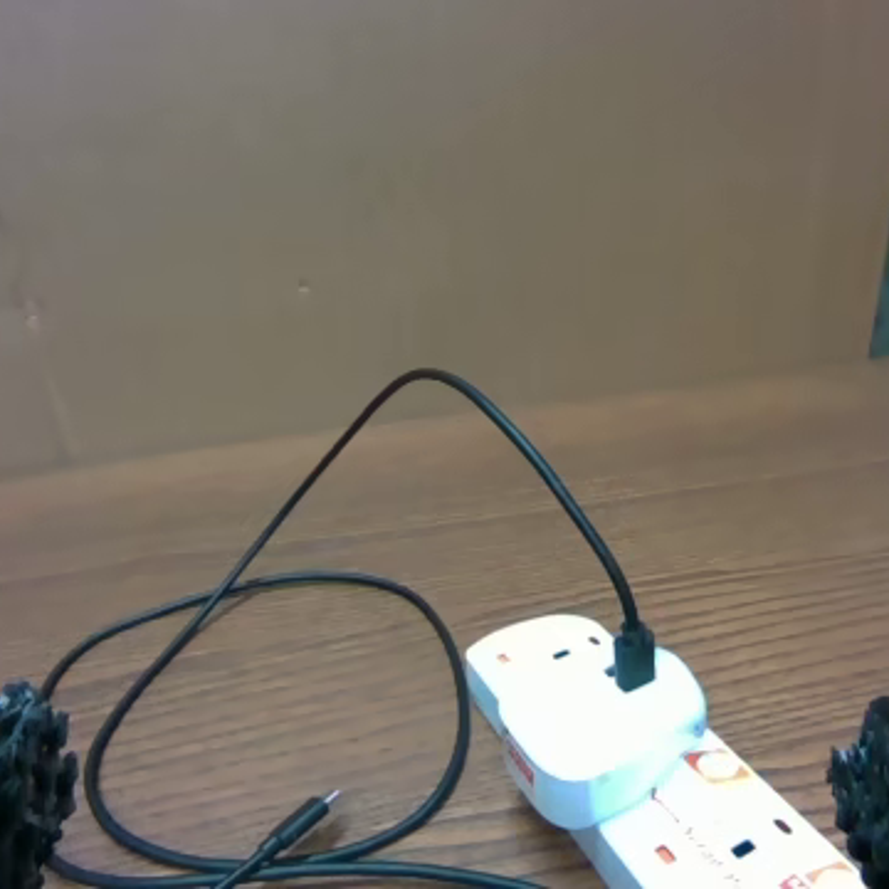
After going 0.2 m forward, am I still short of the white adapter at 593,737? no
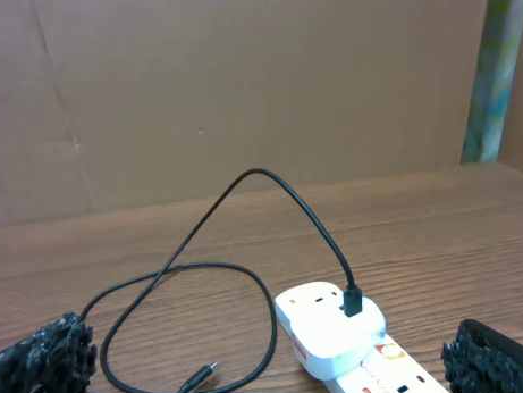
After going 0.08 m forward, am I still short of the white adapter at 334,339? yes
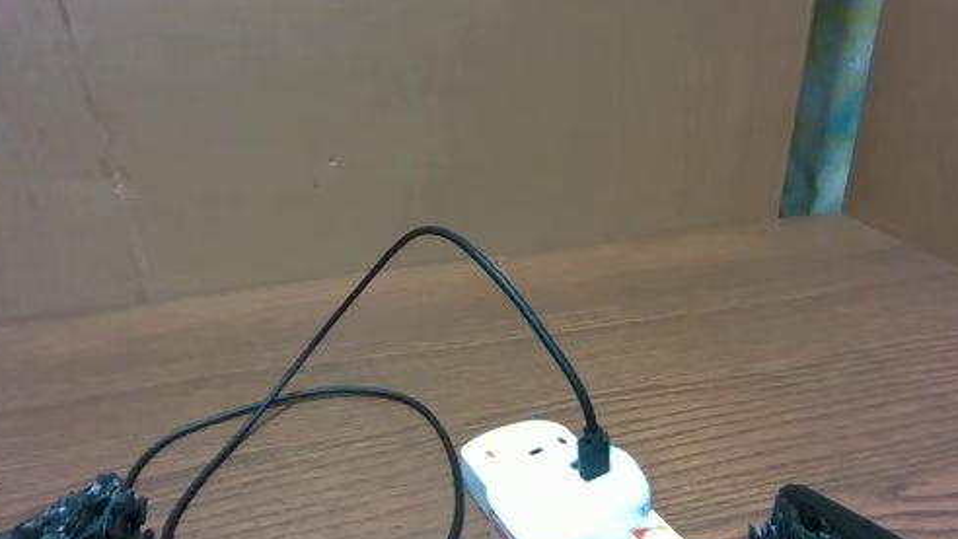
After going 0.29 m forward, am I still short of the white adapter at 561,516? no
